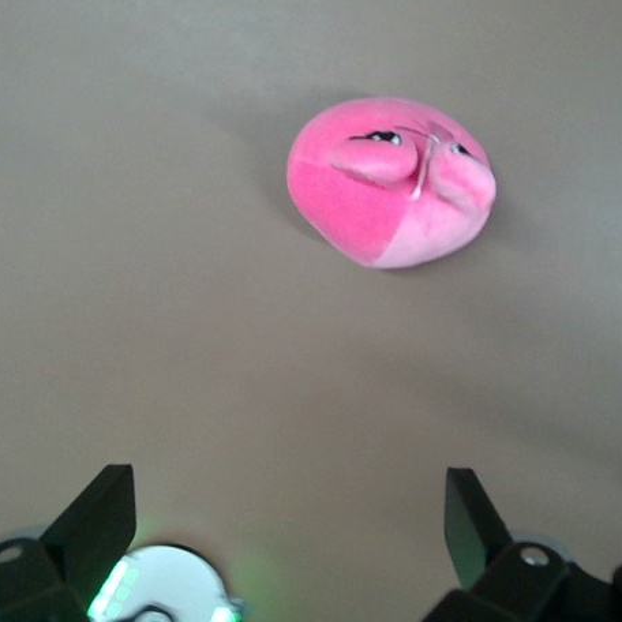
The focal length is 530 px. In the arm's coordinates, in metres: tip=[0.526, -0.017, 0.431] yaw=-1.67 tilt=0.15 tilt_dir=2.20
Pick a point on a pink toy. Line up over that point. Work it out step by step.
Pink toy: at (389, 178)
Going straight down, the gripper lands at: (358, 283)
Offset right in the picture ≈ 0.032 m
Offset up in the picture ≈ 0.108 m
Picture right, in the arm's axes = (cos(yaw), sin(yaw)) = (cos(-1.67), sin(-1.67)) = (-0.099, -0.995)
Picture up, in the arm's axes = (-sin(yaw), cos(yaw)) = (0.995, -0.099)
Move = offset right × picture right + offset up × picture up = 0.032 × (-0.099, -0.995) + 0.108 × (0.995, -0.099) = (0.104, -0.043) m
New position = tip + move = (0.526, -0.017) + (0.104, -0.043) = (0.630, -0.060) m
Distance to move = √(0.104² + (-0.043)²) = 0.113 m
Already lined up (within 0.02 m)? 0.113 ≥ 0.02, so no
